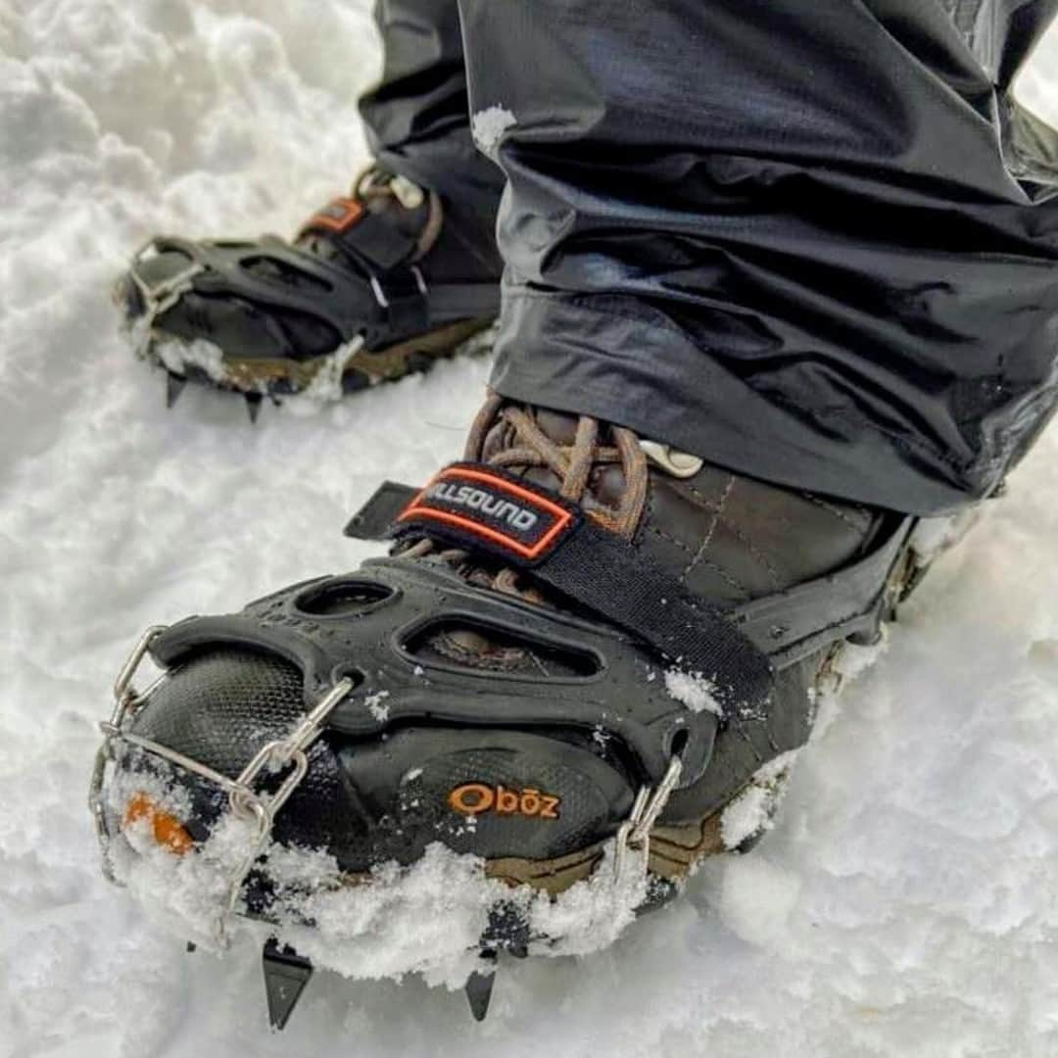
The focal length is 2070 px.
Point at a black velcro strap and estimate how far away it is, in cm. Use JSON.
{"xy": [584, 571], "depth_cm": 58.9}
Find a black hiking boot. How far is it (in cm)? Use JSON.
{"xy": [520, 676], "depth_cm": 56.7}
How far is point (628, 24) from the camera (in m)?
0.586
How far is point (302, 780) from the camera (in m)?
0.539
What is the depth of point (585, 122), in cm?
60.1
